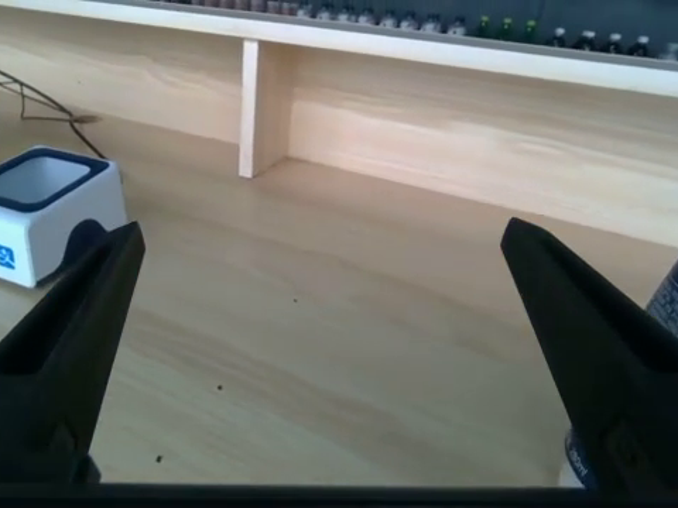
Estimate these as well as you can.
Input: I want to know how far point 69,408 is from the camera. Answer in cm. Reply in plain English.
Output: Point 69,408 sits 7.3cm from the camera.
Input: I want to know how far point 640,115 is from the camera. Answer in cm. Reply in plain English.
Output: Point 640,115 sits 47.8cm from the camera.
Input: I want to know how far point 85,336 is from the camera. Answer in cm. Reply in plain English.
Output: Point 85,336 sits 8.0cm from the camera.
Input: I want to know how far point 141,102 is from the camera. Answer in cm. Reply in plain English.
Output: Point 141,102 sits 68.7cm from the camera.
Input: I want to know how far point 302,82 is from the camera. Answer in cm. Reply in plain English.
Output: Point 302,82 sits 57.6cm from the camera.
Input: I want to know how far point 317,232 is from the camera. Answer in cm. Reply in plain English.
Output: Point 317,232 sits 45.3cm from the camera.
